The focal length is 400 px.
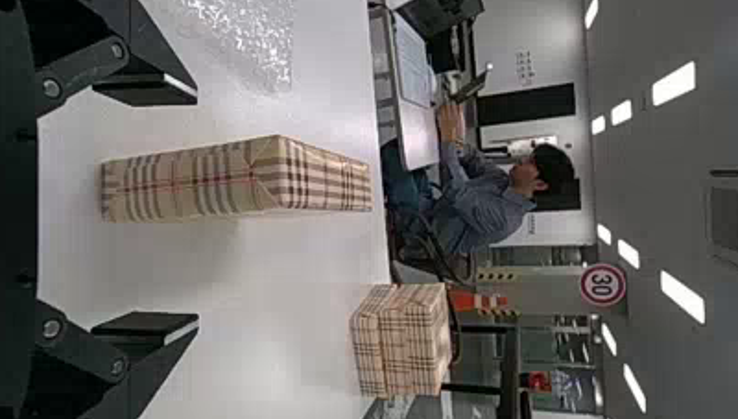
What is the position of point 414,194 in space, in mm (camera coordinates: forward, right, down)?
(1800, 203, -66)

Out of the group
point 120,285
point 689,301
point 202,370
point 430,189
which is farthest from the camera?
point 689,301

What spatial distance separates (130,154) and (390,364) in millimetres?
360

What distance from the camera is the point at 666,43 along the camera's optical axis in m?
4.173

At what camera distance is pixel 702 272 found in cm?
376.2

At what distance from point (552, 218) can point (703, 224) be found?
397.0 centimetres

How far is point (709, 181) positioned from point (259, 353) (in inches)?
175.38

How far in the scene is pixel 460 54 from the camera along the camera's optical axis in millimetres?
1558

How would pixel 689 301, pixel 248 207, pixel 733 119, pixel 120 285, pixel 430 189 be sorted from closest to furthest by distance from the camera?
pixel 248 207, pixel 120 285, pixel 430 189, pixel 733 119, pixel 689 301

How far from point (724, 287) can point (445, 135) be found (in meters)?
3.432

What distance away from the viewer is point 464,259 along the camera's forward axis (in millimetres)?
2002

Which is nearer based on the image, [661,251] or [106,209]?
[106,209]

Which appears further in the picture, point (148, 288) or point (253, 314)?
point (253, 314)

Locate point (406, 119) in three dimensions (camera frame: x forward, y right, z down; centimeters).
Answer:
(118.2, 11.2, -26.7)

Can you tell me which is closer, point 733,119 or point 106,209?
point 106,209

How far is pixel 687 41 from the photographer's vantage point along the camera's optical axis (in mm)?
3768

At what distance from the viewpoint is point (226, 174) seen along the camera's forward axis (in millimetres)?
167

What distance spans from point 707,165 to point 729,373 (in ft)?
6.009

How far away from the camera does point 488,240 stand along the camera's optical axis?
5.751 feet

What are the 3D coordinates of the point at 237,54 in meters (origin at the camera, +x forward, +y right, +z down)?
(0.283, -0.093, -0.110)

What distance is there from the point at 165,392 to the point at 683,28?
5.163 meters

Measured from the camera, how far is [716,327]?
355.8 cm

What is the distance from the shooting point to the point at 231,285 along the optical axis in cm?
28.1
